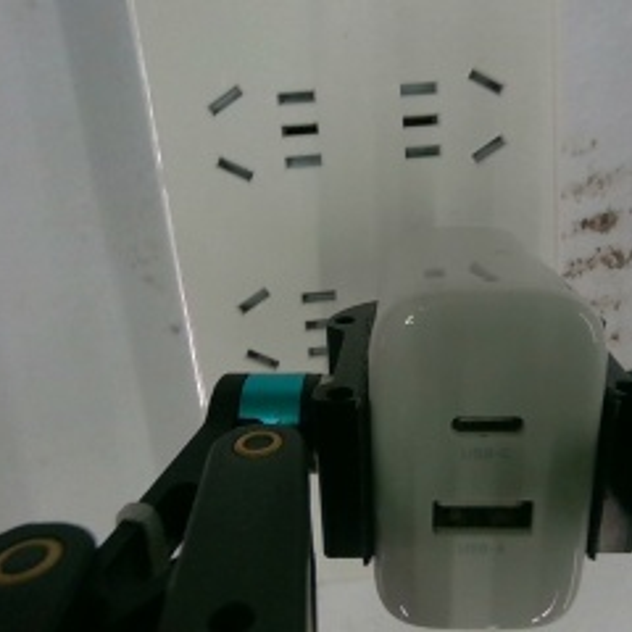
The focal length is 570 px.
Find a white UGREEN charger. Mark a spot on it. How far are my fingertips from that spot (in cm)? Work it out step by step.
Where the fingertips would meet: pixel (444, 348), depth ≈ 11.2 cm
White UGREEN charger: pixel (488, 348), depth ≈ 7.2 cm
Forward = object depth - fingertip depth = 7.2 - 11.2 = -4.0 cm
Right of the fingertips ≈ 0.2 cm
Down from the fingertips ≈ -0.2 cm
Total distance = √(forward² + right² + down²) = √((-4.0)² + 0.2² + (-0.2)²) = 4.0 cm
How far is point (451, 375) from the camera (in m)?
0.073
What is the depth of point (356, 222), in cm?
12.4
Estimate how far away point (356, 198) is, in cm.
12.3
